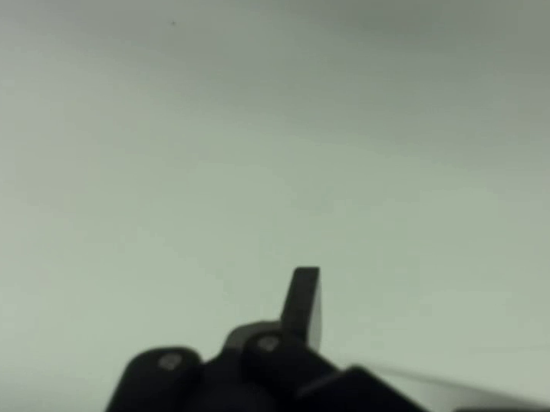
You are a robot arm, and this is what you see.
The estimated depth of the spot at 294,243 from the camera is 25.4 centimetres.
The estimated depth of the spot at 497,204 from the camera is 24.5 centimetres.
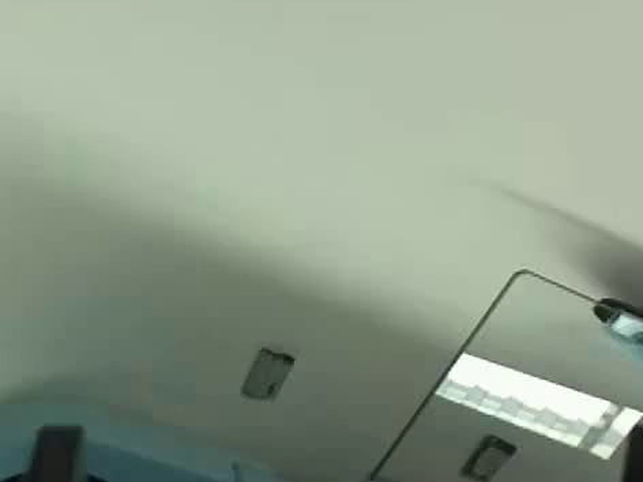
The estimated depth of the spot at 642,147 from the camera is 49.0 centimetres.
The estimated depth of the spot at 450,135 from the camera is 46.0 centimetres.
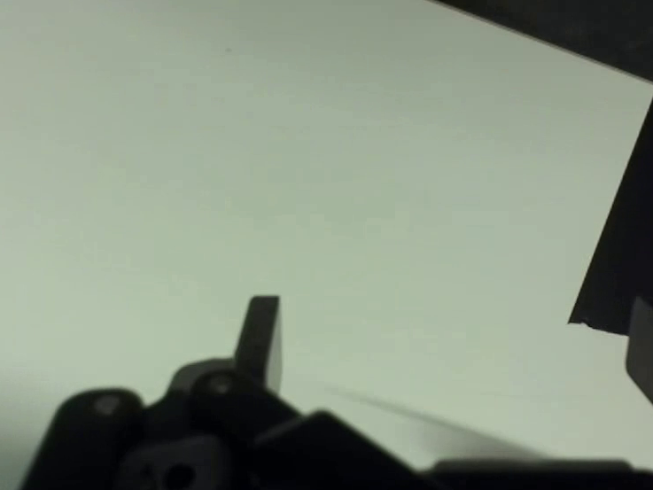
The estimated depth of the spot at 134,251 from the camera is 28.4 centimetres.
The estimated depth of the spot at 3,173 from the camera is 27.0 centimetres.
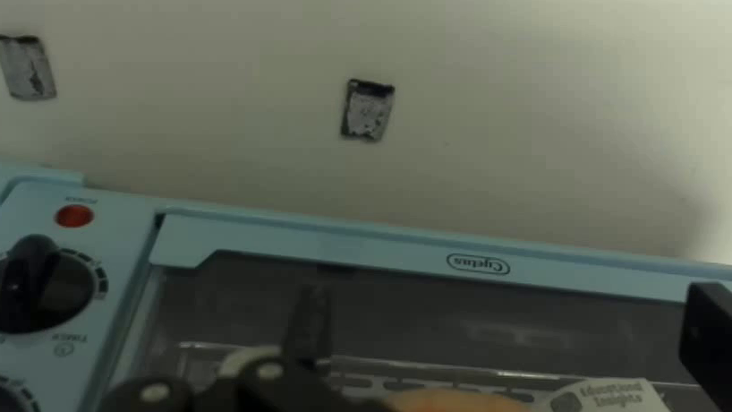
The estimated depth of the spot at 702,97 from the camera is 28.2 centimetres.
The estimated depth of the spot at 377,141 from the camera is 29.3 centimetres.
